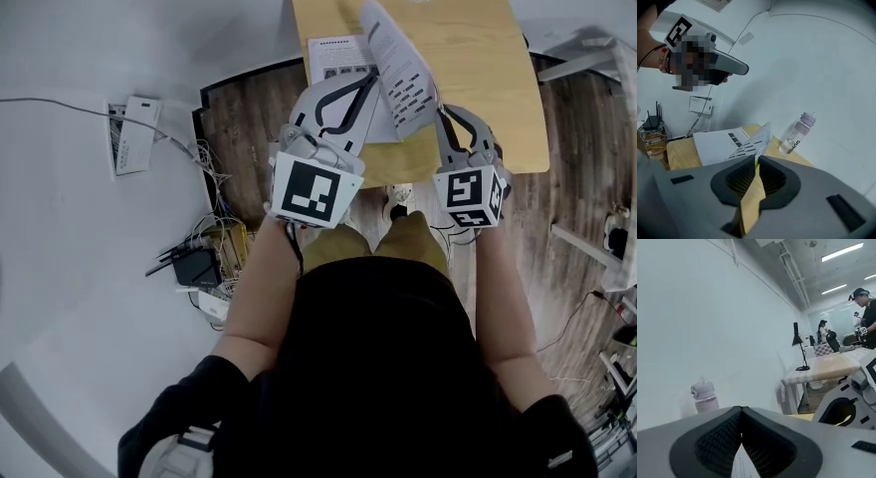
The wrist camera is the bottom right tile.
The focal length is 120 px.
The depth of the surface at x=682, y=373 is 0.5 meters.
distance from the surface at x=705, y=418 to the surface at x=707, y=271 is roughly 1.0 meters
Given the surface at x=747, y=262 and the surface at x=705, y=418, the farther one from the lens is the surface at x=747, y=262.
